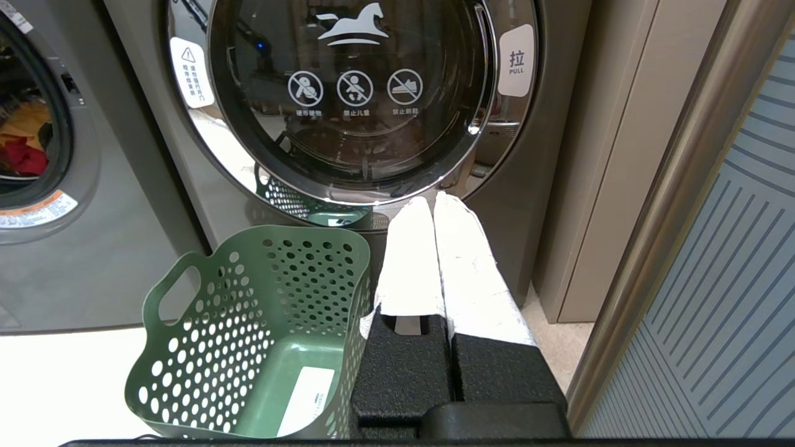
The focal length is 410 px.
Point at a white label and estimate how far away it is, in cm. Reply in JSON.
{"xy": [186, 51], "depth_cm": 56.7}
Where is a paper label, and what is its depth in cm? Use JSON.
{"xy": [517, 41], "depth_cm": 55.9}
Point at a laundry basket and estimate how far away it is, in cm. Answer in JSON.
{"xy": [244, 371], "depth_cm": 78.2}
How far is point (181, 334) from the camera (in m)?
0.620
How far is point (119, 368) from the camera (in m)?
0.882
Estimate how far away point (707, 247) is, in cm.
28.8
